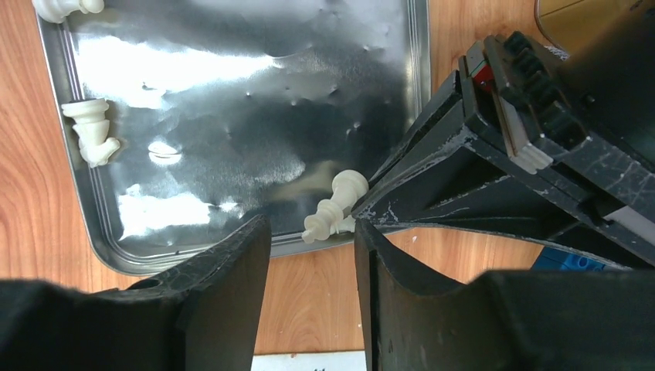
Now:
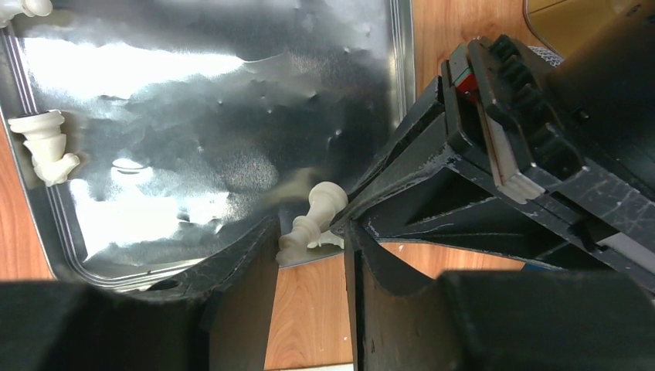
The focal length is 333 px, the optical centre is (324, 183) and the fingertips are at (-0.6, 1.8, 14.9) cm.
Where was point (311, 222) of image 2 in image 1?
[335, 205]
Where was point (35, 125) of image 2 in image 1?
[84, 110]
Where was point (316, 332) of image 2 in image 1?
[331, 318]
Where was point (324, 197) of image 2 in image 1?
[346, 183]
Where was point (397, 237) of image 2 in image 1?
[415, 222]
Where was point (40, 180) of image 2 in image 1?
[85, 161]
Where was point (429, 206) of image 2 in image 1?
[446, 189]
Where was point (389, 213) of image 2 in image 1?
[409, 197]
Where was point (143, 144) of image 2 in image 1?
[176, 131]
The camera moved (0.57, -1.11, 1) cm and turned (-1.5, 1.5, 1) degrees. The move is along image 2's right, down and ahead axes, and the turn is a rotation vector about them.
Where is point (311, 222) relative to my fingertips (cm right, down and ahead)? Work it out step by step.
Same point in image 1: (335, 205)
Lens distortion: small
Without the rotation = (335, 205) rotated by (1.5, -1.5, -1) degrees = (327, 196)
Disparity in y = 196 − 222 = -26 px
Pixels from centre = 196 − 183 = 13 px
Depth = (focal length × move down − pixels from centre × move ahead) / disparity = (333 × (-1.11) − 13 × 1) / (-26) = (-369.63 − 13) / (-26) = -382.63 / (-26) = 14.7 cm
Right of the camera = (x − centre x) × depth / focal length = (311 − 324) × 14.7 / 333 = -0.6 cm
Down from the camera = (y − centre y) × depth / focal length = (222 − 183) × 14.7 / 333 = 1.7 cm
Offset = (right, down, depth) − fingertips = (-0.6, 1.7, 14.7) − (-0.6, 1.8, 14.9) = (0.0, -0.1, -0.2) cm
Between the fingers? yes
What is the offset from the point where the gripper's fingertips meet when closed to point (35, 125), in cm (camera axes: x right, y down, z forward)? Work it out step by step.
Same point in image 1: (84, 110)
Lens distortion: small
Without the rotation = (84, 110) rotated by (1.5, -1.5, -1) degrees = (68, 104)
Disparity in x = 68 − 35 = 33 px
Pixels from centre = 68 − 324 = -256 px
Depth = (focal length × move right − pixels from centre × move ahead) / disparity = (333 × 0.57 − (-256) × 1) / 33 = (189.81 − (-256)) / 33 = 445.81 / 33 = 13.5 cm
Right of the camera ≈ -11.9 cm
Down from the camera ≈ -2.4 cm
Offset = (right, down, depth) − fingertips = (-11.9, -2.4, 13.5) − (-0.6, 1.8, 14.9) = (-11.3, -4.2, -1.4) cm
Between the fingers? no
